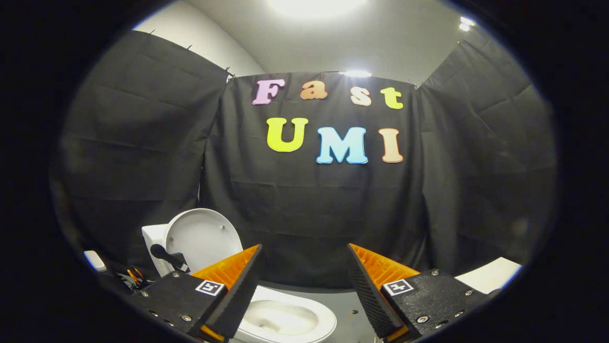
[request] How far does point (x=180, y=128) sit from point (x=191, y=160), in mm? Reply in plain English.
[reply] I get 304 mm.
[request] Tell me how far into the scene point (x=216, y=77) sits, measured from the camera. (Unit: mm) Reply in plain English.
[reply] Its depth is about 1333 mm.
[request] Given point (x=353, y=56) and point (x=180, y=128), return the one closer to the camera. Reply in plain English.
[reply] Point (x=180, y=128) is nearer.
[request] Which of point (x=413, y=184) and point (x=351, y=61) is at the greater distance from the camera? Reply in plain English.
[reply] That would be point (x=351, y=61).
